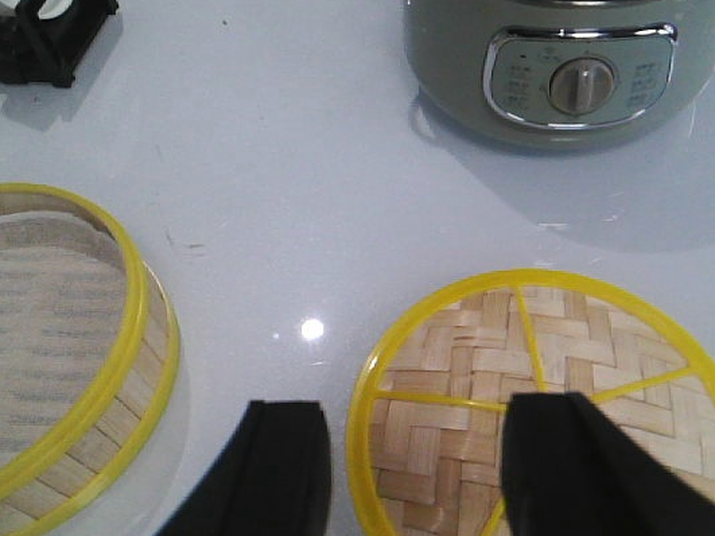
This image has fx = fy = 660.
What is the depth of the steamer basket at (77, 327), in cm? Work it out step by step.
Real size: about 18.9 cm
Edges: (78, 197), (78, 511)
Apparent size = 511 - 197 = 314 px
Distance = focal length * real size / apparent size = 660 * 18.9 / 314 = 39.7 cm
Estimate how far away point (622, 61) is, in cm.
41.6
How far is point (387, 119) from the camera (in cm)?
54.8
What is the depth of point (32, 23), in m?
0.542
